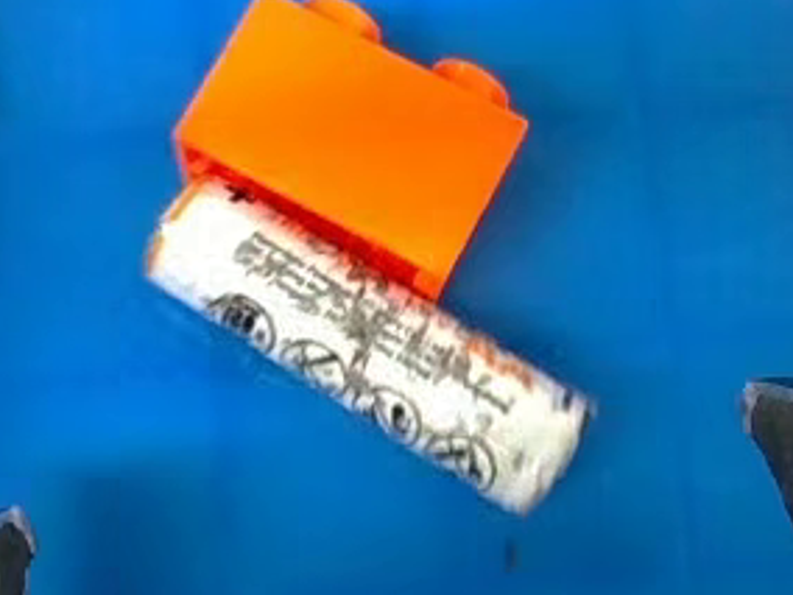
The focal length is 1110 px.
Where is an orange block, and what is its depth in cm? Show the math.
Pixel: (353, 143)
Endpoints: (216, 63), (489, 199)
Size in pixels = sqrt((489 - 216)**2 + (199 - 63)**2) = 305 px
True size ~ 3.2 cm
Depth = focal length * true size / size in pixels = 1110 * 3.2 / 305 = 11.6 cm
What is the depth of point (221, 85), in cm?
11.4
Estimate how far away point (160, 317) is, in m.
0.123
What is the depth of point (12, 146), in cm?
12.4
